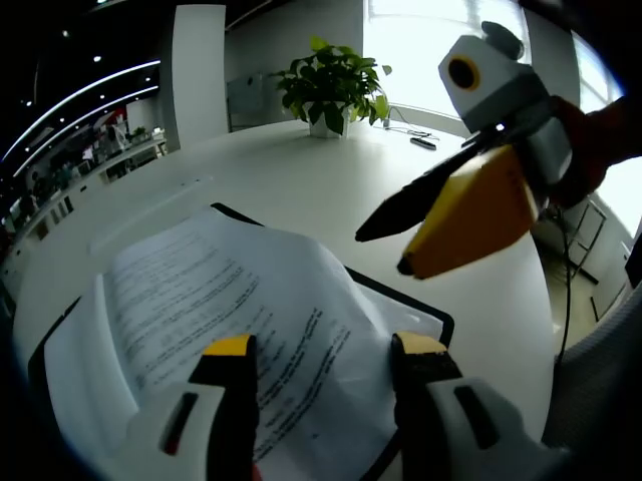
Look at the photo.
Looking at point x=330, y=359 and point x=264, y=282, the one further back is point x=264, y=282.
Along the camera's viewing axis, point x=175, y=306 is 0.129 m out.
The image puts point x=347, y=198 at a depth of 0.285 m.
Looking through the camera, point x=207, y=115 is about 2.037 m away.
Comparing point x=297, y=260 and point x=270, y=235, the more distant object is point x=270, y=235.
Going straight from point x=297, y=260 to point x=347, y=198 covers 0.142 m.
